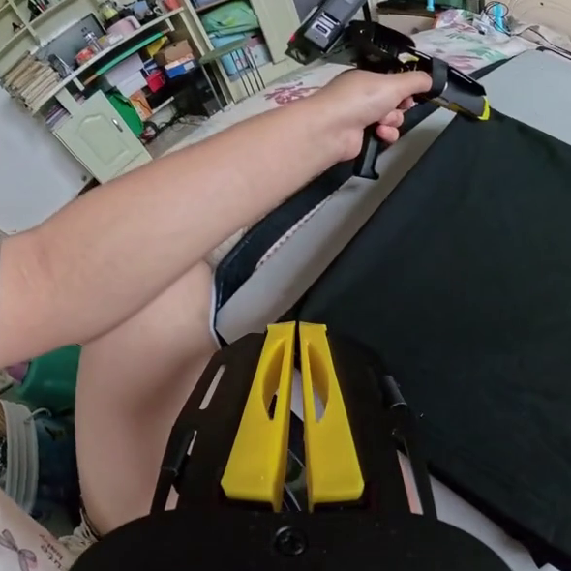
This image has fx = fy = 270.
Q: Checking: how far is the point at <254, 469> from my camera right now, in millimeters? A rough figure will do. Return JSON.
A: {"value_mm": 57}
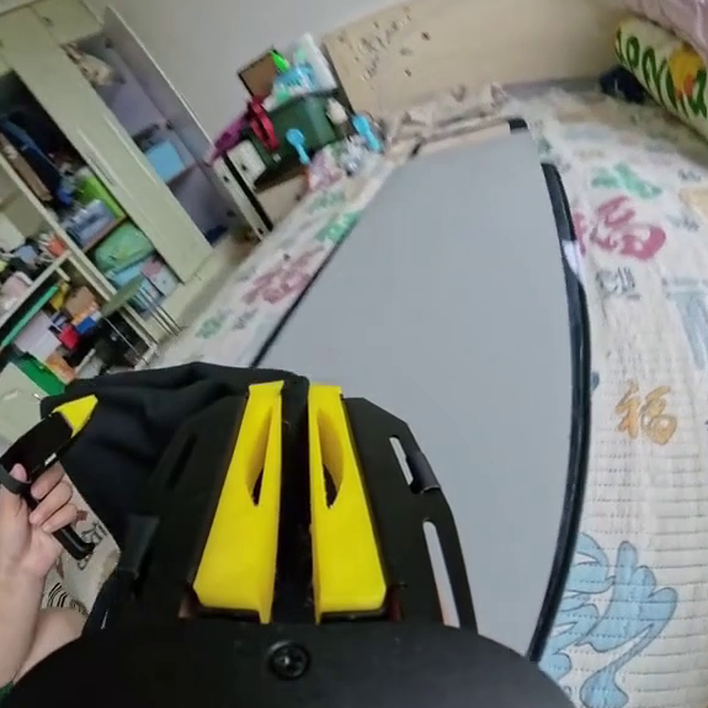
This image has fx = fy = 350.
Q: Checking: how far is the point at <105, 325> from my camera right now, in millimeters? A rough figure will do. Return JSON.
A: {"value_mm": 2486}
